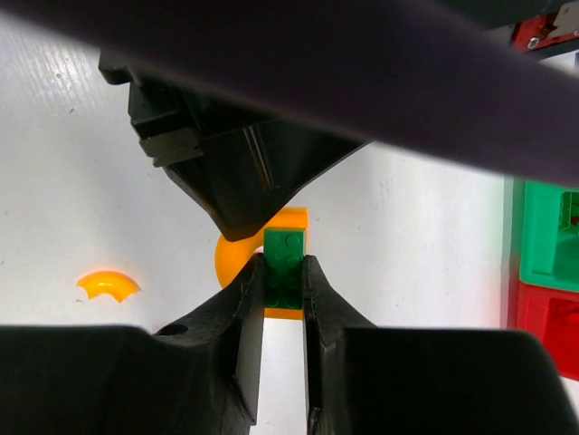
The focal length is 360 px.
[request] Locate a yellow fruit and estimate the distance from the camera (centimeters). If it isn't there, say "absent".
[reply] absent
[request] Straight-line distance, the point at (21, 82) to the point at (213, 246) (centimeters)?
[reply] Roughly 17.2 cm in a straight line.
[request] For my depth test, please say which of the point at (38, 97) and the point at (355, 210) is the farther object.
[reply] The point at (355, 210) is more distant.
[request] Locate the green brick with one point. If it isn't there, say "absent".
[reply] (287, 256)
